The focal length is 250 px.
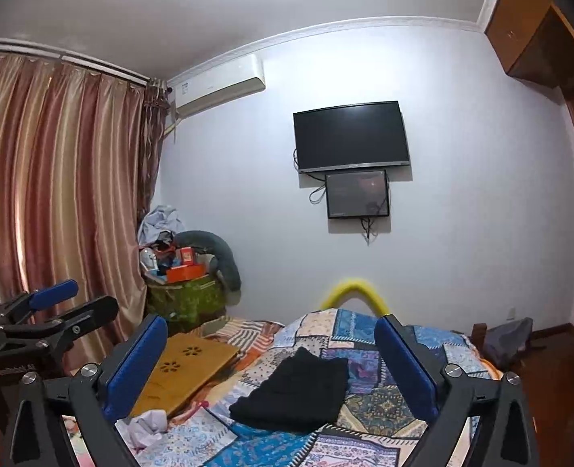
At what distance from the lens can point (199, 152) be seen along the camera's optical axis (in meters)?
1.958

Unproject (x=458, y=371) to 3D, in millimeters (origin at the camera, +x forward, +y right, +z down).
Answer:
(67, 66, 50)

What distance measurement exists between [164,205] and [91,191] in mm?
729

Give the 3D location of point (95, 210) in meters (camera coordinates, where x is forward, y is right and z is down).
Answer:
(1.342, -1.317, -0.182)

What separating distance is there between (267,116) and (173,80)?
1126 millimetres

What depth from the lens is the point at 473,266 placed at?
132.0 cm

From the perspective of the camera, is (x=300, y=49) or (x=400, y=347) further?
(x=300, y=49)

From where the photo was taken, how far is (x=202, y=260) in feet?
5.687

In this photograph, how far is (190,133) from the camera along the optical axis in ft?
6.505

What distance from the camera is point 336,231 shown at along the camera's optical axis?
163.4cm

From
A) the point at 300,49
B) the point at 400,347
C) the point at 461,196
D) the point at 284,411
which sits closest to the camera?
the point at 400,347

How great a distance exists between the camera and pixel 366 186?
4.848 ft

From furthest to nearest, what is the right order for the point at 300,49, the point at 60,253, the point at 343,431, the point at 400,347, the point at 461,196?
the point at 300,49 → the point at 461,196 → the point at 60,253 → the point at 343,431 → the point at 400,347

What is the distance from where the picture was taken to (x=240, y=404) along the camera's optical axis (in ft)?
1.680

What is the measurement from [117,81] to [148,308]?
1.937 metres

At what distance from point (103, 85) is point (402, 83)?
223.7 cm

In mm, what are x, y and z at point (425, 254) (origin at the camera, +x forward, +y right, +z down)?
(1439, 906, 124)

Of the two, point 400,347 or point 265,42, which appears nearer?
point 400,347

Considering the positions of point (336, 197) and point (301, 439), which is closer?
point (301, 439)

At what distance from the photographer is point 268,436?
16.97 inches

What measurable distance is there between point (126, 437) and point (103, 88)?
86.26 inches

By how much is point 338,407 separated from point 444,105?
1802mm

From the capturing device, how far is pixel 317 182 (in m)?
1.651
